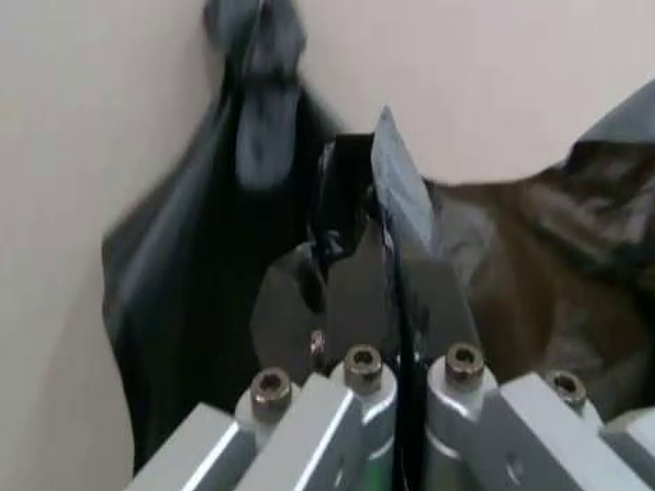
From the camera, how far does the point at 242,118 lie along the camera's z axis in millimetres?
361

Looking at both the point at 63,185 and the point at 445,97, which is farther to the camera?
the point at 445,97

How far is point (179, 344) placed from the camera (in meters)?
0.343

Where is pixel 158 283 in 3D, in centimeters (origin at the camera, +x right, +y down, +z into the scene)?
(-11.8, 2.0, 32.3)

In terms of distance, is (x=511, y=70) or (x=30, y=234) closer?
(x=30, y=234)

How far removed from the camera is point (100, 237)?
363mm

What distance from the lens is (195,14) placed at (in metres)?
0.352

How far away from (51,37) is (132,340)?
0.166 meters

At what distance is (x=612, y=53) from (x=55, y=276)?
65.6 centimetres

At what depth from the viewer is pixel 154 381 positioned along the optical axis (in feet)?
1.092

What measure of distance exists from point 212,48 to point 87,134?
10.5cm

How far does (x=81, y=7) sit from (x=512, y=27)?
1.369ft

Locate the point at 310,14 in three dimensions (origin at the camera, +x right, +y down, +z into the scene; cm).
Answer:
(-1.5, -14.8, 38.9)

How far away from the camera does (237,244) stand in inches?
14.86

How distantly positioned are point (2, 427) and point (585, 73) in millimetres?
679

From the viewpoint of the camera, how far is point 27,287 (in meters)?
0.350

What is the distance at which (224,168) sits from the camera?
0.357 m

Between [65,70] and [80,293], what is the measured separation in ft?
0.422

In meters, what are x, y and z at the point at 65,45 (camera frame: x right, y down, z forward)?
(-0.182, -0.104, 0.321)

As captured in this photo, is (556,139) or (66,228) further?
(556,139)

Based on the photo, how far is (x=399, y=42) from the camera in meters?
0.436
